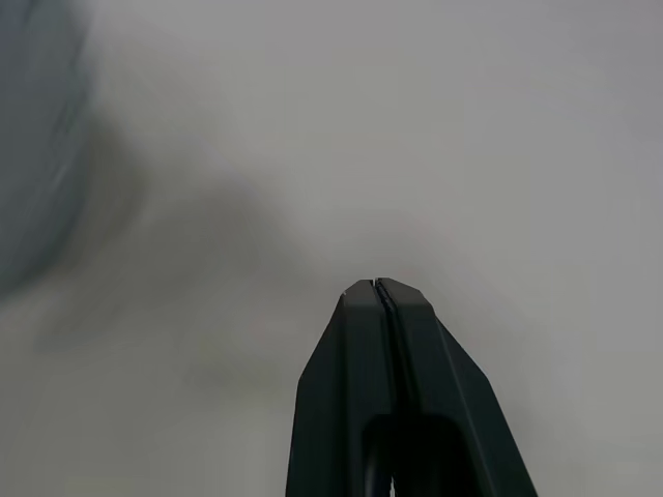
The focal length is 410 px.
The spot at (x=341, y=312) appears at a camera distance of 7.4 cm.
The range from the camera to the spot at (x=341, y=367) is 6.4 cm.
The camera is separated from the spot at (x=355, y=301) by 7.5 cm.
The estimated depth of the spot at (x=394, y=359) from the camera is 6.7 cm.
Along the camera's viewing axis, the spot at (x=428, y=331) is 6.9 cm out.
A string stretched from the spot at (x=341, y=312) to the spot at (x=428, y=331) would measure 1.6 cm.
